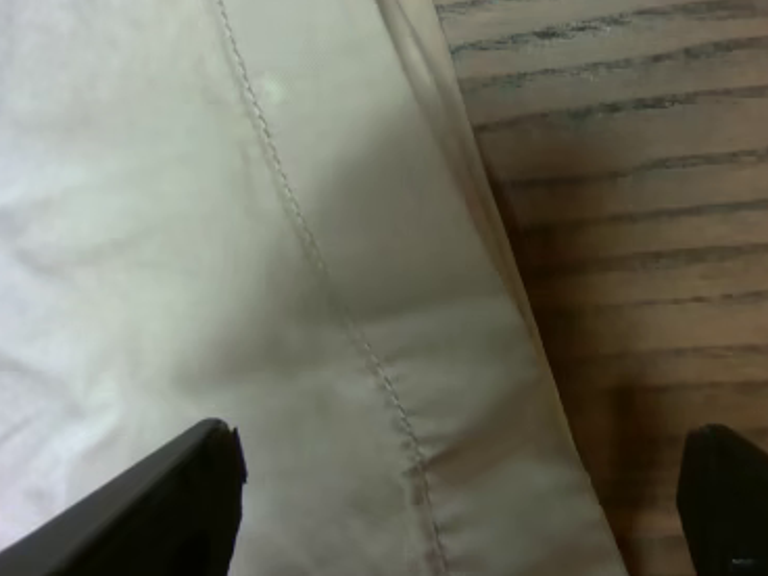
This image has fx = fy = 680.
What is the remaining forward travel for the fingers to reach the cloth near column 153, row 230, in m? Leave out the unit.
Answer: 0.052
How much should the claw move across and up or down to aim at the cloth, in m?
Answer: left 0.063, up 0.010
